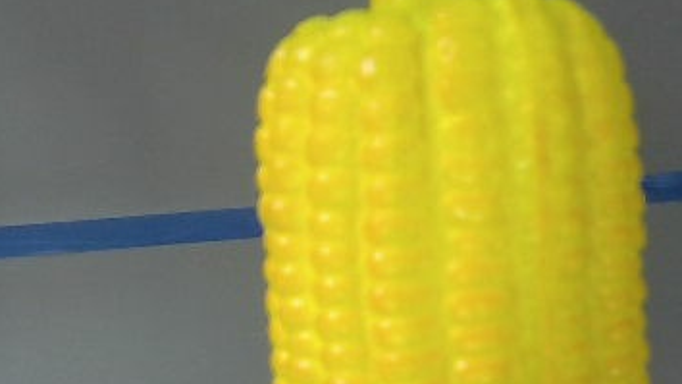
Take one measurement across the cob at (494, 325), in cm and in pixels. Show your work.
Real size ≈ 4.8 cm
Edges: (270, 333), (644, 321)
Size in pixels = √((644 − 270)² + (333 − 321)²) = 374 px
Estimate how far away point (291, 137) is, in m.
0.111
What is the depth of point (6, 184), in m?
0.284
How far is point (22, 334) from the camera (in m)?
0.282
